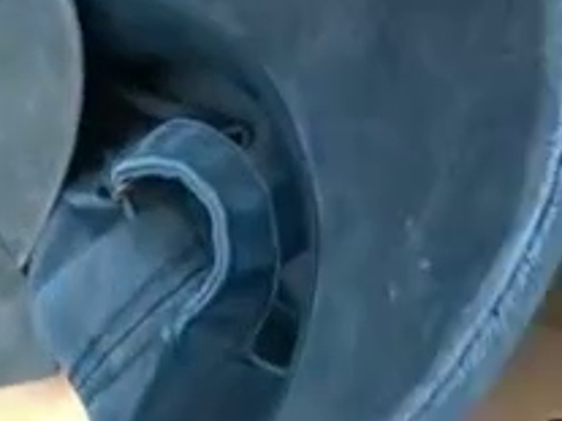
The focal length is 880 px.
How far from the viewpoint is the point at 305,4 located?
0.508 ft

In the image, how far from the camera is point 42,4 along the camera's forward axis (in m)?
0.209

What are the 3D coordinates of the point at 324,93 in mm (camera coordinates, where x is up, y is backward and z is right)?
(19, -153, 8)

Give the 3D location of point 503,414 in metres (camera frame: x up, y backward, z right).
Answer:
(-0.042, -0.176, 0.046)

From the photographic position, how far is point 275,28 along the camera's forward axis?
0.530 ft

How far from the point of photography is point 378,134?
140 millimetres

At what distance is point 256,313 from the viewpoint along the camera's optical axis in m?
0.180

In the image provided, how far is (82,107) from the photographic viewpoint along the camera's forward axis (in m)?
0.224

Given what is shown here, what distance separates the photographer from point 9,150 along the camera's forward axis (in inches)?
9.46

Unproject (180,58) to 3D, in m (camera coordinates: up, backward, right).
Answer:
(0.032, -0.193, -0.021)

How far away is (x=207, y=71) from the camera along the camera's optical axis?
7.43 inches

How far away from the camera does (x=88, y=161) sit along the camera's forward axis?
0.230 m
